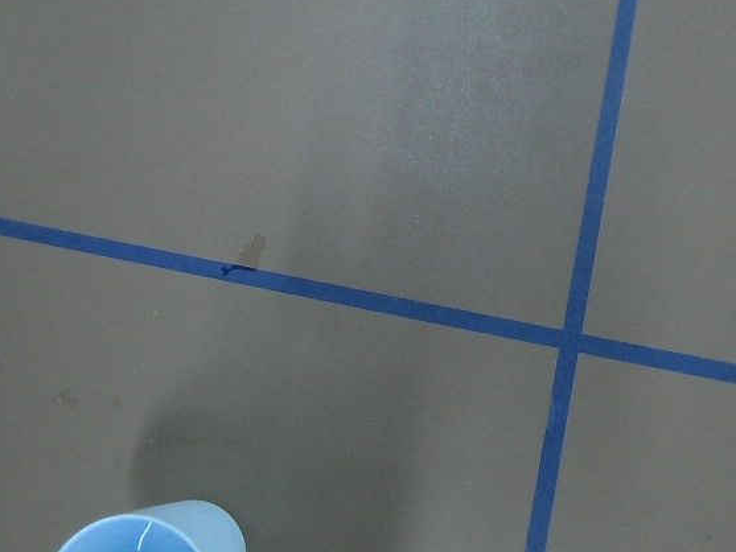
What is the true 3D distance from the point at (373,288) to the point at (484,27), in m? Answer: ~0.163 m
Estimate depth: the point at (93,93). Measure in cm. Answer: ~35.6 cm
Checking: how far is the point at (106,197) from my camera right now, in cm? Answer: ~34.7 cm
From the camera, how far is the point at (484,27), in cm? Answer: ~34.9 cm
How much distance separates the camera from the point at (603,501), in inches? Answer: ~12.3 in
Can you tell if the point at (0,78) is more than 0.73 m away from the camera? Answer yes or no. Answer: no
